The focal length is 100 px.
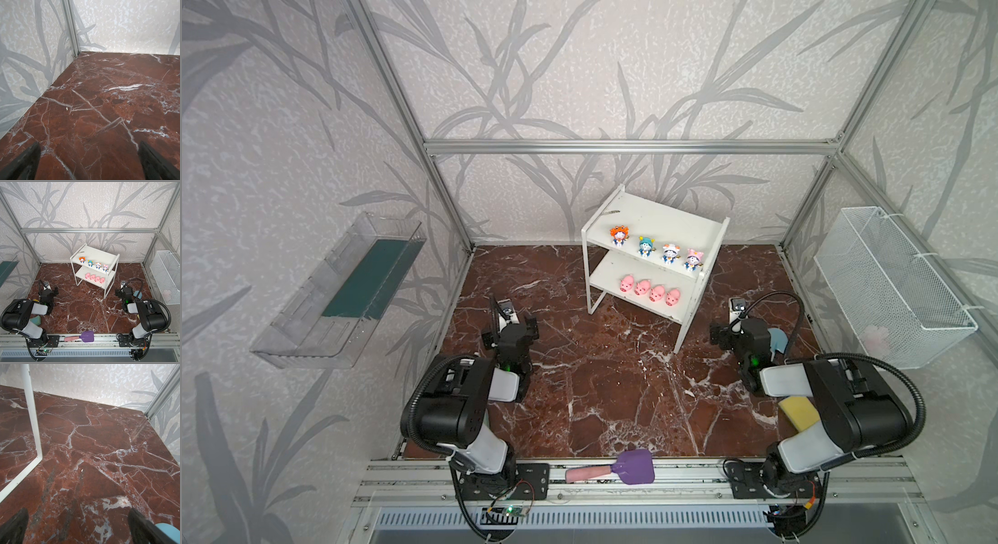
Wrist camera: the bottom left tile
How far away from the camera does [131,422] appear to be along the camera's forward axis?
0.356m

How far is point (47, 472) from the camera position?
0.174m

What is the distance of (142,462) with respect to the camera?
25.4 centimetres

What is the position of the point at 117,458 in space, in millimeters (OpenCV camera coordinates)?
(61, 10, 241)

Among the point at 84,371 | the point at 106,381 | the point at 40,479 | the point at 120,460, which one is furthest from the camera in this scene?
the point at 106,381

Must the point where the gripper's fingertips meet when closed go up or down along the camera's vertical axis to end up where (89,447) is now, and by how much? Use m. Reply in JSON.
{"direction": "up", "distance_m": 0.065}

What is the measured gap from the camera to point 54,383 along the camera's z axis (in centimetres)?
35.8

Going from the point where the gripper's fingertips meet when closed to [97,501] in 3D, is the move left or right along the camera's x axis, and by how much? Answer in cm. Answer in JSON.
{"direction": "right", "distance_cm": 2.6}

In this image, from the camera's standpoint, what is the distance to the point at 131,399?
436mm

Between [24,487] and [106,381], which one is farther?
[106,381]

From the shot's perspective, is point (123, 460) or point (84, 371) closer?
point (123, 460)

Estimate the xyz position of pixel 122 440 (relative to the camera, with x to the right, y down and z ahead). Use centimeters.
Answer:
(8.4, -3.5, 28.7)

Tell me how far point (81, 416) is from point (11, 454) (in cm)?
20.9

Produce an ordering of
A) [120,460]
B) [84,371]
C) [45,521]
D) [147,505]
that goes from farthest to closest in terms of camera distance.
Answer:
1. [84,371]
2. [120,460]
3. [147,505]
4. [45,521]

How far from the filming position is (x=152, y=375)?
386mm

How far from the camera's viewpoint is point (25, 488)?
0.147 m

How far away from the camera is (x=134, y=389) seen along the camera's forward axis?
0.410m

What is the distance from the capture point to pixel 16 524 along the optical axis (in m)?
0.069

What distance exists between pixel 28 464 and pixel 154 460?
0.934 ft

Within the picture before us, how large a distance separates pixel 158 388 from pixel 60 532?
1.721 feet

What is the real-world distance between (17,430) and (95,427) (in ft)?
0.634

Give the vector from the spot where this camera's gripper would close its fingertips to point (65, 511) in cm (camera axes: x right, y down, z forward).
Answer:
(-2.3, 2.9, 5.4)

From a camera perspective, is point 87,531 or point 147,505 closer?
point 87,531

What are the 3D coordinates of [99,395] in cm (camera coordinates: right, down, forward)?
(3.3, -21.7, 40.9)

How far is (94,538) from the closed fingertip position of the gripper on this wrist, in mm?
75

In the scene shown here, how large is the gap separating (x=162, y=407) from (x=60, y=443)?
430 millimetres

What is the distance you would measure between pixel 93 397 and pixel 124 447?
0.252 meters
